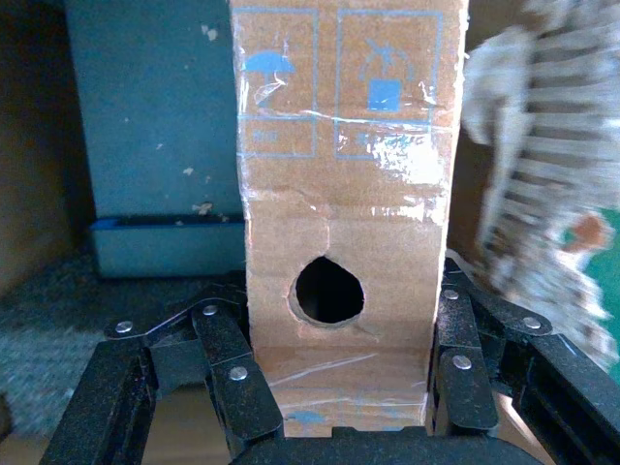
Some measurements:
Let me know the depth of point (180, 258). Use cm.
Point (180, 258) has a depth from the camera of 32.9 centimeters.

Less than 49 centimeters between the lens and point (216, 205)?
yes

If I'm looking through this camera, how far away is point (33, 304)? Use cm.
The camera is separated from point (33, 304) by 29.3 centimeters.

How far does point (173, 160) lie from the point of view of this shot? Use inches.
Relative to the camera, point (173, 160) sits at a depth of 12.3 inches.

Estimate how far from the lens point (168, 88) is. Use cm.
From where the picture was taken, point (168, 88) is about 29.7 centimeters away.

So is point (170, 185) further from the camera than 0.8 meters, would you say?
no

